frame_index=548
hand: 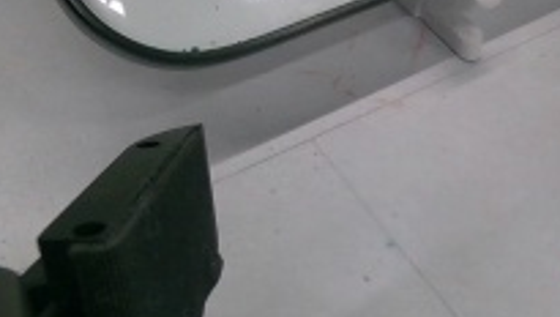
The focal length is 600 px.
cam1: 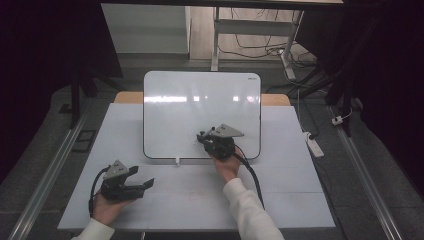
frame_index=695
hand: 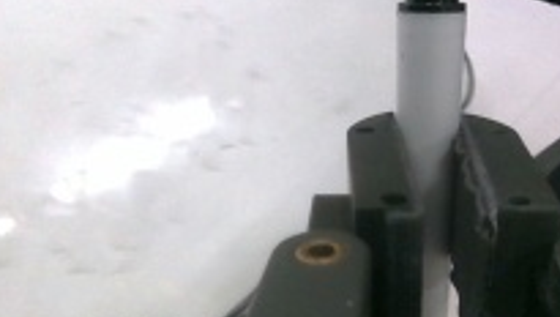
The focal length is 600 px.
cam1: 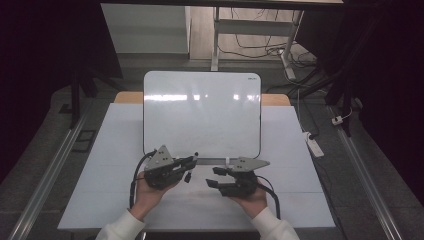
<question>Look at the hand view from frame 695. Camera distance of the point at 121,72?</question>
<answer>235 mm</answer>
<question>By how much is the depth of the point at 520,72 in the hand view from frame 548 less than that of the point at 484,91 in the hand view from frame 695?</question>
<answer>187 mm</answer>
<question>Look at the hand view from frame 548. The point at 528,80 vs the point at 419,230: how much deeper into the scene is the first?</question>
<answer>38 mm</answer>
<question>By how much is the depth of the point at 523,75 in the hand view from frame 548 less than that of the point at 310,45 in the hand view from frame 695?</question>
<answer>80 mm</answer>
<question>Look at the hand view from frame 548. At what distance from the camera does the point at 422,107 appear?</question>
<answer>192 mm</answer>
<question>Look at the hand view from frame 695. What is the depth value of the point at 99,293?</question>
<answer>203 mm</answer>
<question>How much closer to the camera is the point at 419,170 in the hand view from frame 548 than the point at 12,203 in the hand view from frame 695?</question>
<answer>28 mm</answer>
